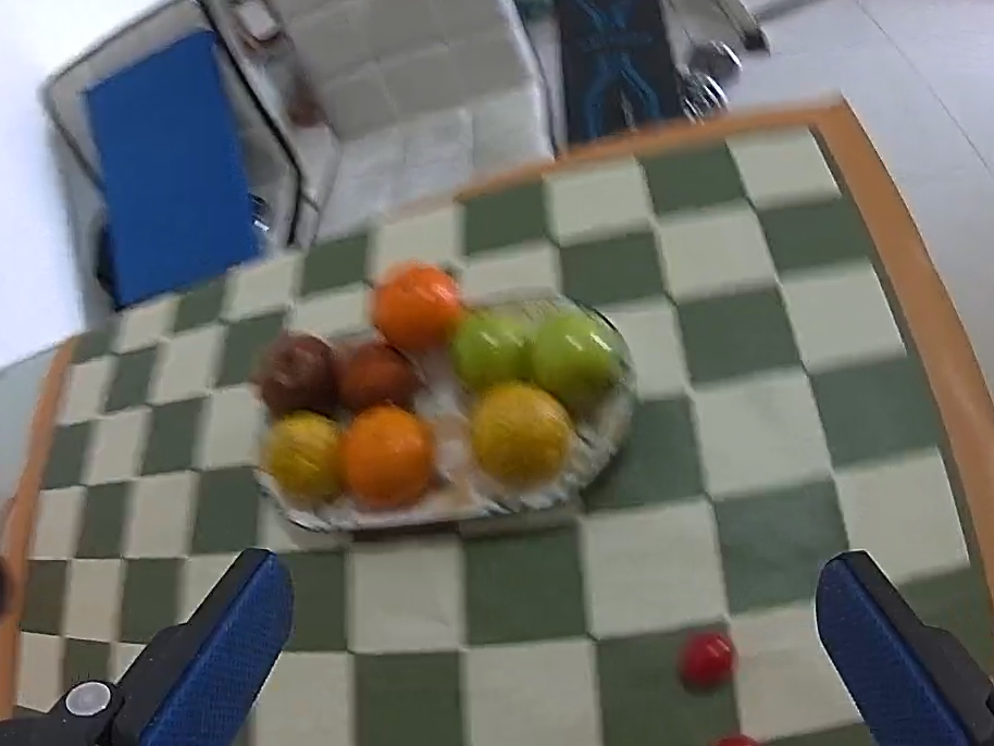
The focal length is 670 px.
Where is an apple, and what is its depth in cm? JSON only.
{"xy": [493, 343], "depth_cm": 43.1}
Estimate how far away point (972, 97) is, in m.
1.462
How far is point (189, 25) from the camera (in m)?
0.930
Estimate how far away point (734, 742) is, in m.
0.312
